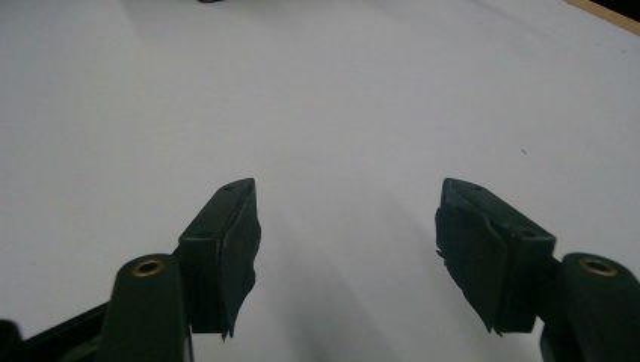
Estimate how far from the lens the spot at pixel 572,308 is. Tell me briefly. About 56 mm from the camera.
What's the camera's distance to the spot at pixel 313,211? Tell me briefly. Roughly 160 mm from the viewpoint.
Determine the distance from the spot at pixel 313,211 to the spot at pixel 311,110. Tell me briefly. It comes to 75 mm.
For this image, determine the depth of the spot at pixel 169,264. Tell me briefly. 66 mm.
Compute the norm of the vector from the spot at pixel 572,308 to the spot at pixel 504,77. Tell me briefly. Best guess: 236 mm.
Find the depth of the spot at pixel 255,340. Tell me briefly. About 123 mm from the camera.
